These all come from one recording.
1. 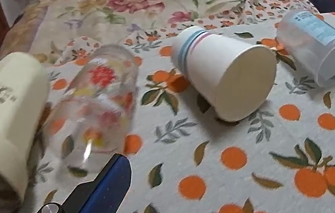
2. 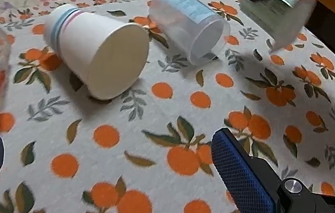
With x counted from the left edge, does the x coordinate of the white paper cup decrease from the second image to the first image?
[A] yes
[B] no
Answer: B
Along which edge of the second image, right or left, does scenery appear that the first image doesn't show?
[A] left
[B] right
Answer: B
